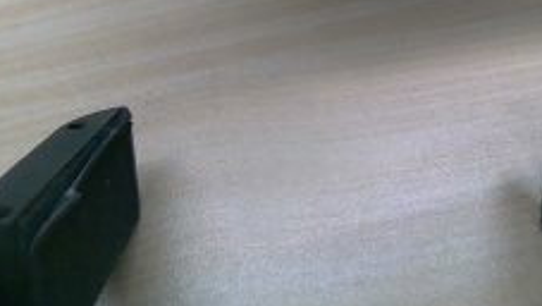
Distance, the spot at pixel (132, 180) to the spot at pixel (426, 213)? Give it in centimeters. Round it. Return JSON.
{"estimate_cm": 6}
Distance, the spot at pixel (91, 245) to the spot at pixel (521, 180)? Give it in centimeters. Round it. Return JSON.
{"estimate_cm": 8}
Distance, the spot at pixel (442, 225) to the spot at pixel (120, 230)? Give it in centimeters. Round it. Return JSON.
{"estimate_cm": 6}
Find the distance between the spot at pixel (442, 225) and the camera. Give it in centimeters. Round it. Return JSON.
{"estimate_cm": 10}
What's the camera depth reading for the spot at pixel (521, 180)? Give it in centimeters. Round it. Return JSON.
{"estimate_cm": 10}
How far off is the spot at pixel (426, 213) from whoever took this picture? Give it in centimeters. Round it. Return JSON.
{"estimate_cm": 10}
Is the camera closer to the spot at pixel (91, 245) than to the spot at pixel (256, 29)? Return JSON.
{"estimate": true}
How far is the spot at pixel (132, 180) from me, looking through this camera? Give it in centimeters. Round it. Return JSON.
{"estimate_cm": 9}
